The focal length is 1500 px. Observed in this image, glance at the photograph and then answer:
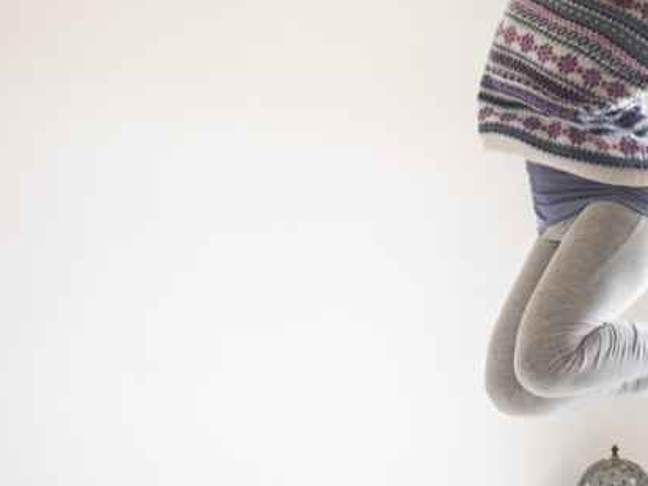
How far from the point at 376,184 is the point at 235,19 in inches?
24.2

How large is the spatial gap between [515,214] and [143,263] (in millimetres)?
1311

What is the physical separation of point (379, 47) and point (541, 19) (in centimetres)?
200

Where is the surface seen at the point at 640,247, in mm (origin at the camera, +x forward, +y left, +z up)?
(2238, -476, -8)

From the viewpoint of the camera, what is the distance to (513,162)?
452cm

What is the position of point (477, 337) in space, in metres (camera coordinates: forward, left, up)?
(4.33, -0.44, -0.27)

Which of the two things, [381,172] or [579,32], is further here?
[381,172]

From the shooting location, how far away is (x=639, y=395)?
2.35 meters

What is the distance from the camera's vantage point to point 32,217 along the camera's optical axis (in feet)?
11.5

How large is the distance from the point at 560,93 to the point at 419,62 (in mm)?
2107

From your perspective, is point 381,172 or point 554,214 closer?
point 554,214

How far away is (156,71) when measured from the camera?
377cm

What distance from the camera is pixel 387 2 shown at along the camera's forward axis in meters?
4.27

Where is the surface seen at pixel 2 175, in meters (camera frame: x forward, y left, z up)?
(3.48, 0.73, 0.16)

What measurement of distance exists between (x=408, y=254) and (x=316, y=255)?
33cm

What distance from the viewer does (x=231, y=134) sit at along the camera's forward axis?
3884 mm

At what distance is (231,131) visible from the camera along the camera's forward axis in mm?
3886

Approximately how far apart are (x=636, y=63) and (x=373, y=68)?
6.66 ft

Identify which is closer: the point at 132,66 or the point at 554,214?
the point at 554,214

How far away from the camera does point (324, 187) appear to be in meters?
4.05

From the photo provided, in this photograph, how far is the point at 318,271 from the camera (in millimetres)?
4002
